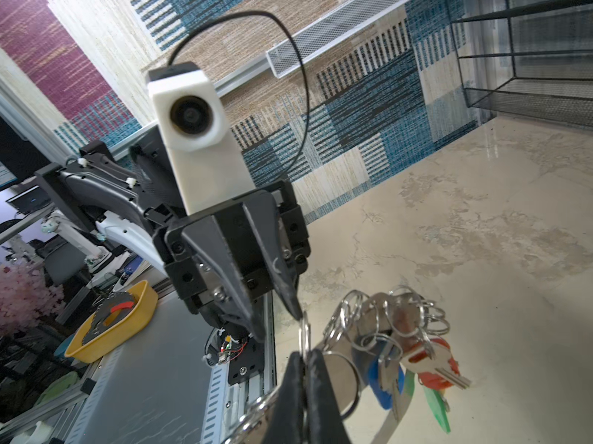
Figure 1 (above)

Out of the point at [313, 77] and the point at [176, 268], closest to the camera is the point at [176, 268].
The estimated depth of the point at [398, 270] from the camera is 0.448 metres.
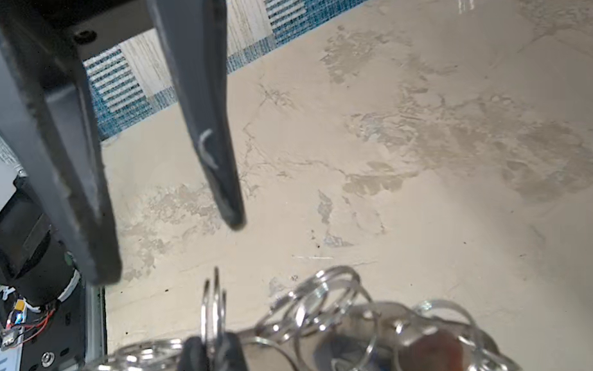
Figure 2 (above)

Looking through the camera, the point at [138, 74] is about 0.700 metres away.
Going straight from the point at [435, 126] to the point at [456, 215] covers 0.112 metres.
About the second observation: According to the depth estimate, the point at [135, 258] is 0.496 metres from the camera.
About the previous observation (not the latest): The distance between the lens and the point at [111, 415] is 0.550 metres.
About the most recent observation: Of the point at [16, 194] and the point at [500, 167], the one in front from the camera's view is the point at [16, 194].
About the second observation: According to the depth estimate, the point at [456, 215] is 0.436 metres from the camera.
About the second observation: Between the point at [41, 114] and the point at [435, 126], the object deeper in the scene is the point at [435, 126].
